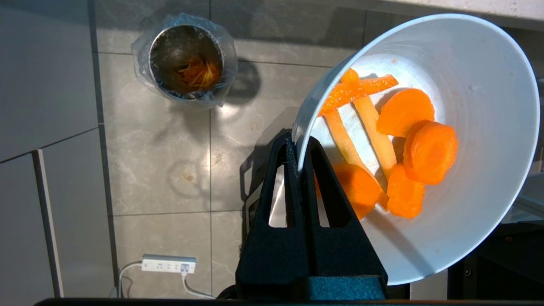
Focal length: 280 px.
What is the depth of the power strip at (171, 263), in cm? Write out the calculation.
Real size ≈ 21.0 cm
Edges: (141, 262), (195, 265)
Apparent size = √((195 − 141)² + (265 − 262)²) = 54 px
Distance = focal length × real size ÷ apparent size = 280 × 21.0 ÷ 54 = 108.9 cm
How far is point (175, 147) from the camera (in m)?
1.03
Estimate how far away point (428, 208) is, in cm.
15.3
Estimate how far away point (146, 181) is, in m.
1.04
